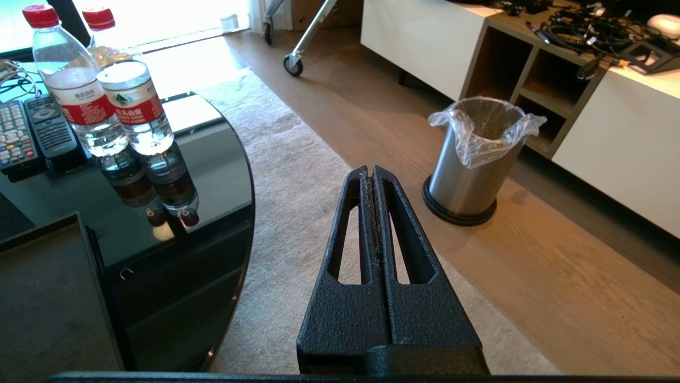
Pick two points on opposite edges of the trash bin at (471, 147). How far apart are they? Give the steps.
True size ≈ 36.3 cm
Edges: (434, 213), (498, 100)
Apparent size = sqrt((498 - 434)^2 + (213 - 100)^2) = 130 px
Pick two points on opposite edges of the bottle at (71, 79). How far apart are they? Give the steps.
True size ≈ 7.3 cm
Edges: (49, 91), (96, 67)
Apparent size = sqrt((96 - 49)^2 + (91 - 67)^2) = 53 px
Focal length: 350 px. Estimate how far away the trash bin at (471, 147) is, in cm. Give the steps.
Depth = focal length * true size / apparent size = 350 * 36.3 / 130 = 97.7 cm
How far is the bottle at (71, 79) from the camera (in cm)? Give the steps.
Depth = focal length * true size / apparent size = 350 * 7.3 / 53 = 48.2 cm
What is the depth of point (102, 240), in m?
0.44
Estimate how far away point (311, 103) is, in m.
1.47
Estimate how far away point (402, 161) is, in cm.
124.2
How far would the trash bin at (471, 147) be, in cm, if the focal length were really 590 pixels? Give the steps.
Depth = focal length * true size / apparent size = 590 * 36.3 / 130 = 164.7 cm
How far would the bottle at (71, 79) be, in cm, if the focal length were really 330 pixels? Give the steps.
Depth = focal length * true size / apparent size = 330 * 7.3 / 53 = 45.5 cm
